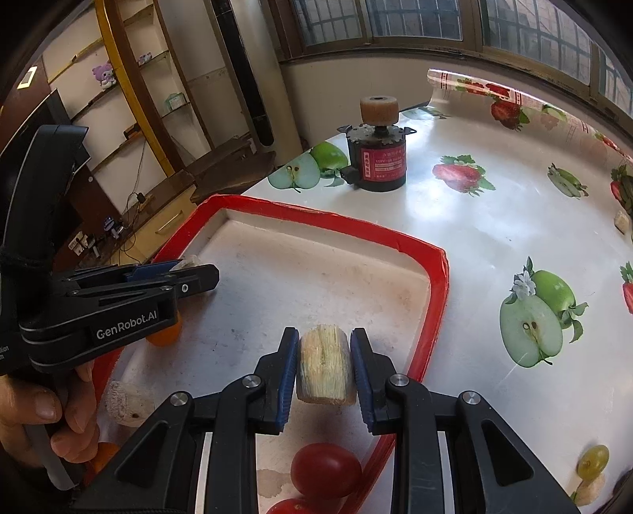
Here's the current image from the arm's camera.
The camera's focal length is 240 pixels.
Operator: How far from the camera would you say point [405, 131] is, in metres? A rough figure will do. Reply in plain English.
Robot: Relative to the camera, point [405, 131] sits at a depth of 0.19 metres.
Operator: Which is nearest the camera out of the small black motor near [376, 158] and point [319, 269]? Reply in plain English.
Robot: Looking at the small black motor near [376, 158] and point [319, 269], the camera sits closer to point [319, 269].
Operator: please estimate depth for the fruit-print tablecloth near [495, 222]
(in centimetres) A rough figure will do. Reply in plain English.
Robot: Measured from the camera, the fruit-print tablecloth near [495, 222] is 18 centimetres away.
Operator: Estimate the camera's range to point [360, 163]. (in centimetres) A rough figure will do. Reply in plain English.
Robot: From the lens, point [360, 163] is about 21 centimetres away.
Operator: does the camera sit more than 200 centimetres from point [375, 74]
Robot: No
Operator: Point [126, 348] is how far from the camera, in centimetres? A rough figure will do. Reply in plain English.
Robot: The depth of point [126, 348] is 15 centimetres.
